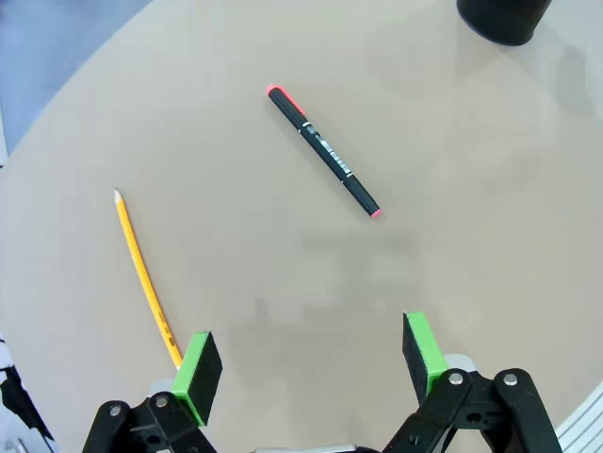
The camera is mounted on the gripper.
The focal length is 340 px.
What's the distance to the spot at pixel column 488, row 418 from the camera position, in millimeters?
84

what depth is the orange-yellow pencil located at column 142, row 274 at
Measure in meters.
0.270

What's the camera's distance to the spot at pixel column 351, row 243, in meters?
0.249

